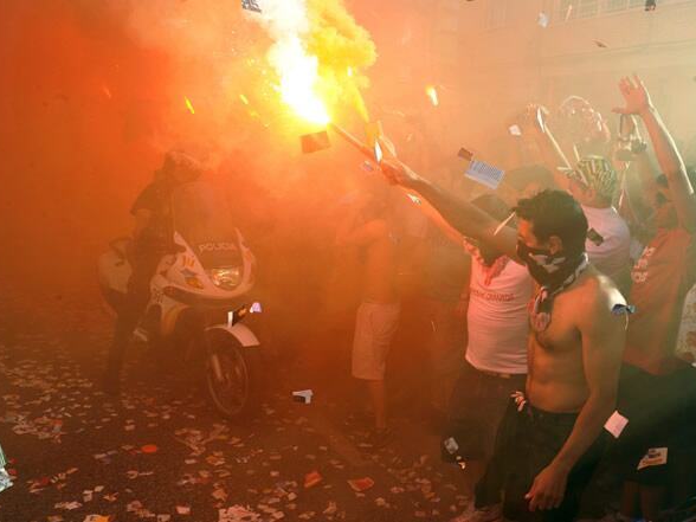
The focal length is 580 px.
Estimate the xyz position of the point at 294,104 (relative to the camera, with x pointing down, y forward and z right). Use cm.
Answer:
(-121, 448, -42)

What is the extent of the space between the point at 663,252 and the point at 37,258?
11.2 meters

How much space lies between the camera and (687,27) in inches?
608

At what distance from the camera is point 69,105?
11.3m

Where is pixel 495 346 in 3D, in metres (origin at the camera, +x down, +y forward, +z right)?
(0.63, 4.21, 1.08)

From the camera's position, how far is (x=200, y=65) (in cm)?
1029

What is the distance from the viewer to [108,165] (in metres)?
11.1

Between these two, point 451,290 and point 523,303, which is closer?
point 523,303

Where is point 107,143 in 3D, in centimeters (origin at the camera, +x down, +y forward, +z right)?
(-222, 1105, -457)

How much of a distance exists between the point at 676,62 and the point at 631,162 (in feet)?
39.5

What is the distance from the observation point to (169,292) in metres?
5.98

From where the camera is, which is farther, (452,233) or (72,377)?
(72,377)

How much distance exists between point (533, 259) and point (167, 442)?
3.72 m

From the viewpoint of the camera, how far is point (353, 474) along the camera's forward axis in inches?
197

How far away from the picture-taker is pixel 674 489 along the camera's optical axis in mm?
4068

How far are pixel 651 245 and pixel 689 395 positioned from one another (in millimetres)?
1114

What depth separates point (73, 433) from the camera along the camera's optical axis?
17.3ft

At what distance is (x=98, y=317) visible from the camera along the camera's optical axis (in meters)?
8.59

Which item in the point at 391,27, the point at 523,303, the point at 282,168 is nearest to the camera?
the point at 523,303

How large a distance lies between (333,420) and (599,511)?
2632 millimetres

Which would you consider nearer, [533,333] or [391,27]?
[533,333]

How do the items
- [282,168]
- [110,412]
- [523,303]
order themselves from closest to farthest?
[523,303], [110,412], [282,168]

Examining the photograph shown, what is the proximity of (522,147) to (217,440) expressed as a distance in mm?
4698
